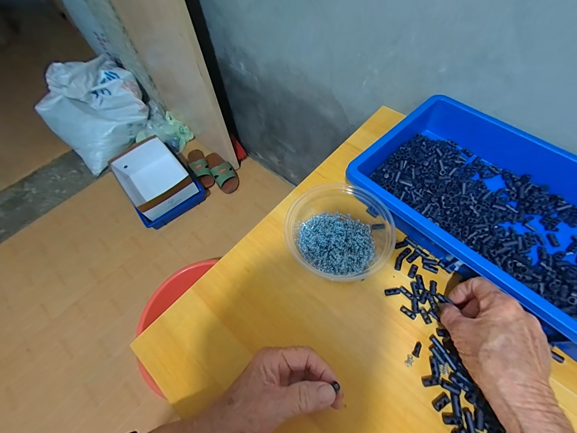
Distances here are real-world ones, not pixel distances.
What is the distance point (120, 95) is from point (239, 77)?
61.9cm

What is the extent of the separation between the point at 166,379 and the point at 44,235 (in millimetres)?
1055

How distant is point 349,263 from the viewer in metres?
0.335

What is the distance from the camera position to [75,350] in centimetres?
76.7

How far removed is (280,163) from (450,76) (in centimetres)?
66.1

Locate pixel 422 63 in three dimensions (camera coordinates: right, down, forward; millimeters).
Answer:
(224, -256, 428)

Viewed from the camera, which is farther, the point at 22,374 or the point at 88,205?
the point at 88,205

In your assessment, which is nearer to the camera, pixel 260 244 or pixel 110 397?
pixel 260 244

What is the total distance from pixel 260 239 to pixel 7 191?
4.468ft

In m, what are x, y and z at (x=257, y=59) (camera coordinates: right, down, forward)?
(-0.084, -0.419, 0.681)

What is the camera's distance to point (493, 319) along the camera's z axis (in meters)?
0.242

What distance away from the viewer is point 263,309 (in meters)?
0.337

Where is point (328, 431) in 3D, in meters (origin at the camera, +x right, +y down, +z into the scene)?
(0.041, 0.224, 0.267)

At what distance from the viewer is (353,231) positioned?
0.364 metres

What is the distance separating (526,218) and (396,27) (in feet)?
1.176

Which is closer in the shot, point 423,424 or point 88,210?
point 423,424

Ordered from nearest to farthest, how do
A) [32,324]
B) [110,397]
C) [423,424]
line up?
[423,424] < [110,397] < [32,324]

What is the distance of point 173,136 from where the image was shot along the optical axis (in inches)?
45.89

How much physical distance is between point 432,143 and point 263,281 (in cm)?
37.1

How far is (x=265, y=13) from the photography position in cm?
56.7

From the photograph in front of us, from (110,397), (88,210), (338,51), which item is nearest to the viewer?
(338,51)

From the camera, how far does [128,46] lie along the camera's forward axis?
954 millimetres

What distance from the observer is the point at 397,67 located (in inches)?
18.08
